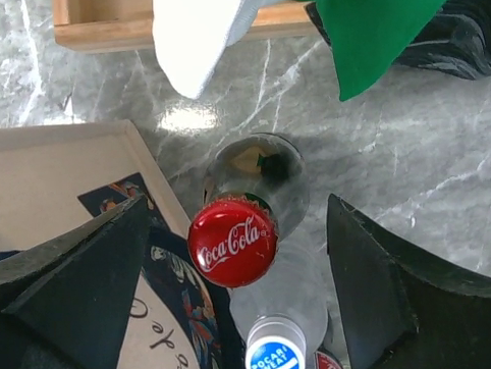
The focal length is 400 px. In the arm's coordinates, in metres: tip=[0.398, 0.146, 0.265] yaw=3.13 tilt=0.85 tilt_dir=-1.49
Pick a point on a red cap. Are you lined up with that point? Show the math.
Red cap: pixel (233, 234)
Spot straight below the gripper: (234, 205)
Offset right in the picture ≈ 0.004 m
Offset up in the picture ≈ -0.004 m
Picture right, in the arm's axes = (cos(yaw), sin(yaw)) = (cos(3.13), sin(3.13)) = (-1.000, 0.012)
Picture up, in the arm's axes = (-sin(yaw), cos(yaw)) = (-0.012, -1.000)
Move = offset right × picture right + offset up × picture up = 0.004 × (-1.000, 0.012) + (-0.004) × (-0.012, -1.000) = (-0.004, 0.004) m
Target = tip + move = (0.398, 0.146) + (-0.004, 0.004) = (0.394, 0.150) m
Length of the move = √((-0.004)² + 0.004²) = 0.006 m
Lined up (within 0.02 m)? 0.006 < 0.02, so yes
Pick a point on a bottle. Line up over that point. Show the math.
Bottle: pixel (278, 311)
Spot straight below the gripper: (234, 205)
Offset right in the picture ≈ 0.013 m
Offset up in the picture ≈ -0.070 m
Picture right, in the arm's axes = (cos(yaw), sin(yaw)) = (cos(3.13), sin(3.13)) = (-1.000, 0.012)
Picture up, in the arm's axes = (-sin(yaw), cos(yaw)) = (-0.012, -1.000)
Move = offset right × picture right + offset up × picture up = 0.013 × (-1.000, 0.012) + (-0.070) × (-0.012, -1.000) = (-0.012, 0.070) m
Target = tip + move = (0.398, 0.146) + (-0.012, 0.070) = (0.386, 0.216) m
Length of the move = √((-0.012)² + 0.070²) = 0.071 m
Lined up to begin with (within 0.02 m)? 0.071 ≥ 0.02, so no
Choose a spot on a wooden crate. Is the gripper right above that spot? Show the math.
Wooden crate: pixel (102, 4)
Spot straight below the gripper: (234, 205)
Offset right in the picture ≈ -0.171 m
Offset up in the picture ≈ 0.162 m
Picture right, in the arm's axes = (cos(yaw), sin(yaw)) = (cos(3.13), sin(3.13)) = (-1.000, 0.012)
Picture up, in the arm's axes = (-sin(yaw), cos(yaw)) = (-0.012, -1.000)
Move = offset right × picture right + offset up × picture up = -0.171 × (-1.000, 0.012) + 0.162 × (-0.012, -1.000) = (0.169, -0.164) m
Target = tip + move = (0.398, 0.146) + (0.169, -0.164) = (0.567, -0.018) m
Length of the move = √(0.169² + (-0.164)²) = 0.235 m
Lined up (within 0.02 m)? 0.235 ≥ 0.02, so no
